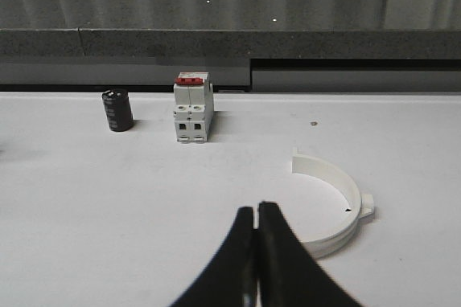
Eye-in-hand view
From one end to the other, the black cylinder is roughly 5.1 cm.
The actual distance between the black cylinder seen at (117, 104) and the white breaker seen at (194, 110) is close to 9.9 cm.
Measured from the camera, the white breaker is 45.1 cm away.
